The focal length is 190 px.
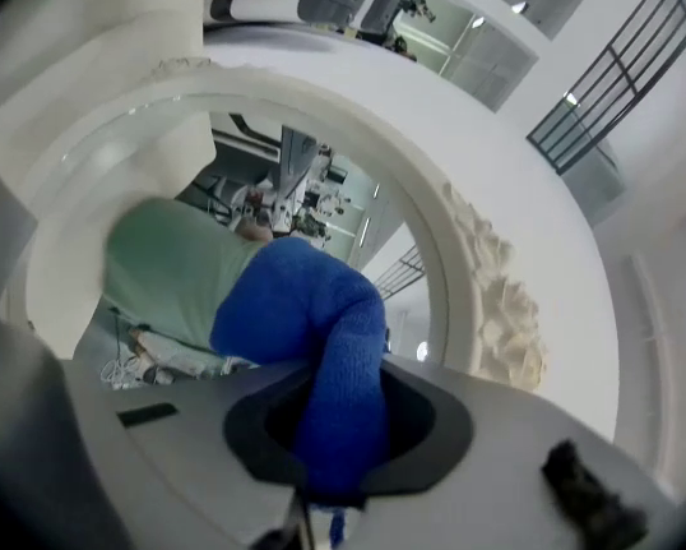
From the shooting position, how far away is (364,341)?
3.57 inches

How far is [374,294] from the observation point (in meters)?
0.108

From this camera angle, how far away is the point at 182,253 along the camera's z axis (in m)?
0.492

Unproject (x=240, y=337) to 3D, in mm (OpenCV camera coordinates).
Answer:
(-61, 38, 107)

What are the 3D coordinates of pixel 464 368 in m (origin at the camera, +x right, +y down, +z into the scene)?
(0.090, 0.072, 0.123)

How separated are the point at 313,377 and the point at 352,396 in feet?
0.073

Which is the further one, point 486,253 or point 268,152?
point 268,152

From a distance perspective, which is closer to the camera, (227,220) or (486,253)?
(486,253)

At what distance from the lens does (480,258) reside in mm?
158

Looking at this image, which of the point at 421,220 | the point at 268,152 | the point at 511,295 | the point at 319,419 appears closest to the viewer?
the point at 319,419

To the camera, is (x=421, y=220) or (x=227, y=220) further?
(x=227, y=220)

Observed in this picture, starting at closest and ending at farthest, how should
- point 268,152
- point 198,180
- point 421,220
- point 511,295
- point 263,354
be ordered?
point 263,354 < point 511,295 < point 421,220 < point 268,152 < point 198,180

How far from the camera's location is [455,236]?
0.563 feet

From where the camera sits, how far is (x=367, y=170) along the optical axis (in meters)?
0.248

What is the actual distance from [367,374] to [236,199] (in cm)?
145.4

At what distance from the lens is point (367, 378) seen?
0.079 m

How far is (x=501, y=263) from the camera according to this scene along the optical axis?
0.504 feet

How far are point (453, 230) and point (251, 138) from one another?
0.933 metres

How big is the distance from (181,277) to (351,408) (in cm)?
62.2

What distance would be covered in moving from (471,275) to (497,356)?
2.88 inches

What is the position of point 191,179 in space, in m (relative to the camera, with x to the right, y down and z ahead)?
(-0.614, -0.371, 0.613)

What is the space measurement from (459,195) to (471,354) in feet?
0.554

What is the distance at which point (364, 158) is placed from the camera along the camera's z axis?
24.0 cm
